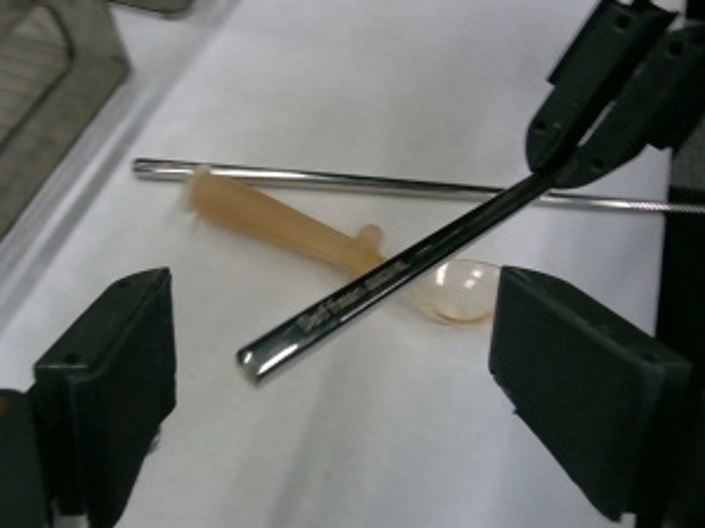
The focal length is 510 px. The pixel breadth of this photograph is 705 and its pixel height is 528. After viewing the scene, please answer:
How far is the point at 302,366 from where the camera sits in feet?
0.582

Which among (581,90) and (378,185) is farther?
(378,185)

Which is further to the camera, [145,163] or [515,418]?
[145,163]

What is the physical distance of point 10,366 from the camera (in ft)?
0.563

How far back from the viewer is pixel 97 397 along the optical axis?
59 mm

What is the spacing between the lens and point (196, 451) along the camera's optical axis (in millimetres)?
162

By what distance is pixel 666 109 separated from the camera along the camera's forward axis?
0.119 m

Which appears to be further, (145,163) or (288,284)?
(145,163)

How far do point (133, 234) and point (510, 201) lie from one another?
0.145 meters

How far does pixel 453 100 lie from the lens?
0.240m

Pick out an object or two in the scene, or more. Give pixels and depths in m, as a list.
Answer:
- amber plastic spoon [291, 222]: 0.192 m

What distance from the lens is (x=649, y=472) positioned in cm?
7.1

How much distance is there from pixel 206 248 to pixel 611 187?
0.165 meters

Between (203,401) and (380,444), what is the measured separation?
0.061m

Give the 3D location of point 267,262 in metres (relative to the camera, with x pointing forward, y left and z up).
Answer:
(0.196, 0.033, 0.000)

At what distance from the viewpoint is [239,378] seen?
0.174 m

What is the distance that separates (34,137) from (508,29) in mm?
227

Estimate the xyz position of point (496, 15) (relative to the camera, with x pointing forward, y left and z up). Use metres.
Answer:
(0.270, -0.072, 0.127)
